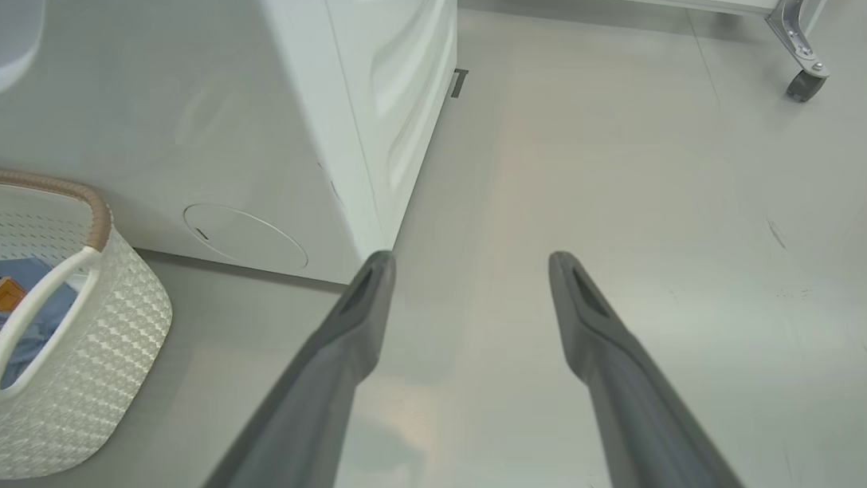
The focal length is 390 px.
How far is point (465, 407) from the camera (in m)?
0.355
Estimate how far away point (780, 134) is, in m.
0.605
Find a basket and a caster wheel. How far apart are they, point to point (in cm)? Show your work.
Basket: pixel (29, 427), depth ≈ 24.8 cm
Caster wheel: pixel (804, 86), depth ≈ 64.4 cm
Gap across the image ≈ 96.8 cm
Depth gap = 64.4 - 24.8 = 39.6 cm
Distance = √(gap across the image² + depth gap²) = √(96.8² + 39.6²) = 104.6 cm
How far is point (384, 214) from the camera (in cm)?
38.6
